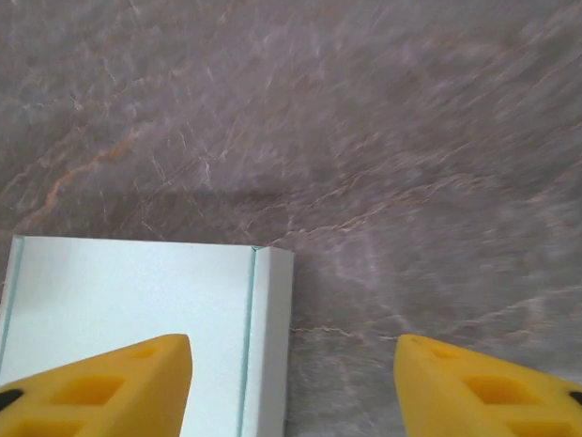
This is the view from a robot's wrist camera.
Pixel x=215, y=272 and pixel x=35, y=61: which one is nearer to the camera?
pixel x=215, y=272

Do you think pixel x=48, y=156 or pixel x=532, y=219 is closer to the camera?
pixel x=532, y=219

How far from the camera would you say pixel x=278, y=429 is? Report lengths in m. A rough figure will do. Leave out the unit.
0.17

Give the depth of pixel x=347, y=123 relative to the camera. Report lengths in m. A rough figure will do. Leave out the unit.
0.19

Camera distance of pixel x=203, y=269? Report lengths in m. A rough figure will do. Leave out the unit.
0.16

